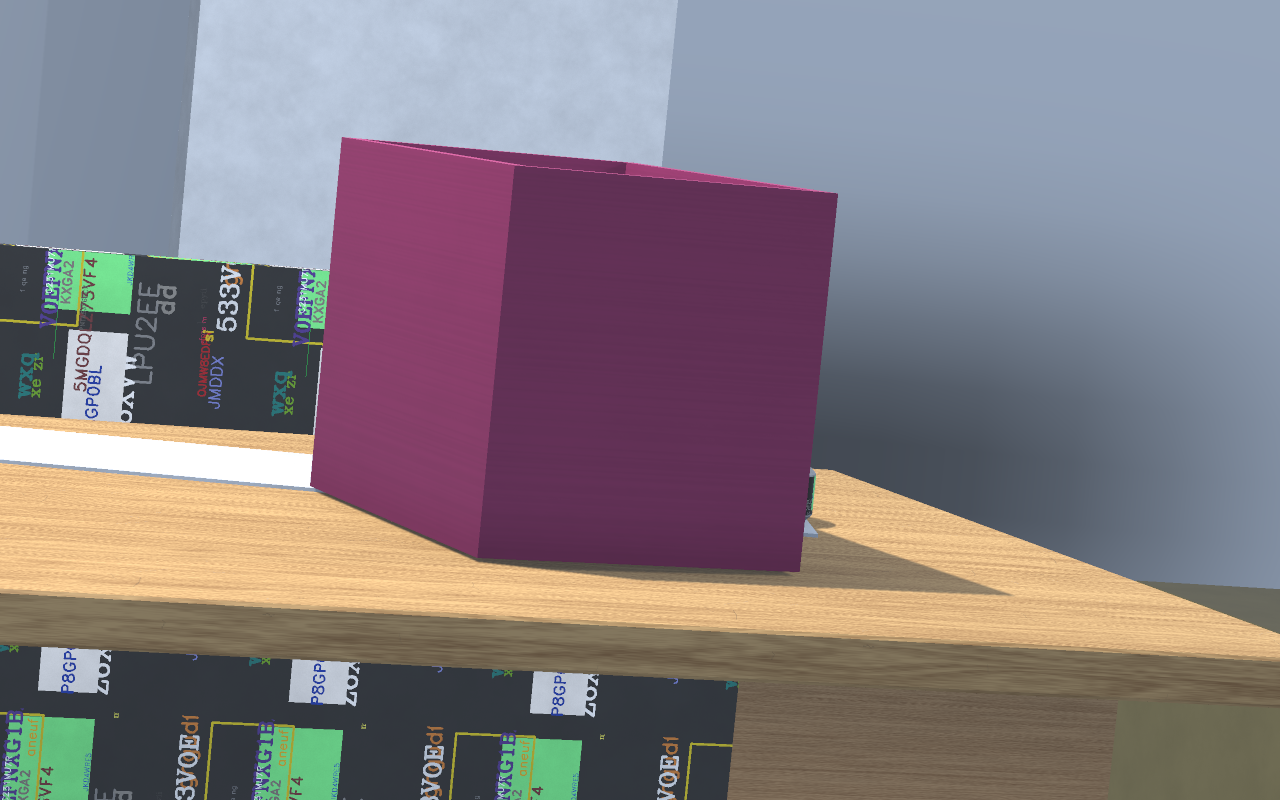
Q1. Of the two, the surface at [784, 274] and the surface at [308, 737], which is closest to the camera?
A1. the surface at [784, 274]

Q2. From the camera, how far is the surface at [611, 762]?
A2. 3.10 metres

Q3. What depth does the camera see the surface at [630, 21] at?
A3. 5.90 metres

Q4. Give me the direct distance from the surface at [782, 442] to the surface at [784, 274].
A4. 0.10 metres

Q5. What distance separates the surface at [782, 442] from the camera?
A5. 2.25 metres

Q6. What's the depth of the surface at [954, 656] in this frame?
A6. 2.06 metres

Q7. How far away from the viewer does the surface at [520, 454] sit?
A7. 2.19 metres

